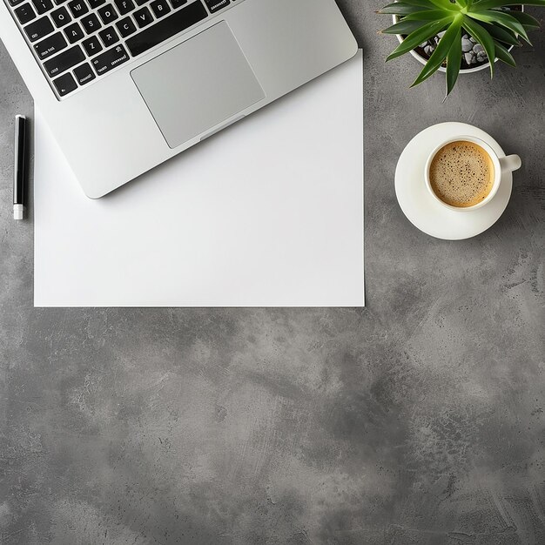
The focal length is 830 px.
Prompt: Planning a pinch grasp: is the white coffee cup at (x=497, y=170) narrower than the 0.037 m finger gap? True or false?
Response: False

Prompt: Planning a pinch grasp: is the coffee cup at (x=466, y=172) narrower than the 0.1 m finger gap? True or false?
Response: True

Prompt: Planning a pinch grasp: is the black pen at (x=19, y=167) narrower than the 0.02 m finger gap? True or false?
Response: True

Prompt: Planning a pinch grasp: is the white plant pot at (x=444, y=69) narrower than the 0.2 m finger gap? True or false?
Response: True

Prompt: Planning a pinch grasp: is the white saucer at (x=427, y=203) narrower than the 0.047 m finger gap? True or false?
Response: False

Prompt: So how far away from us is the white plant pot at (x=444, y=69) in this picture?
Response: 79.6 cm

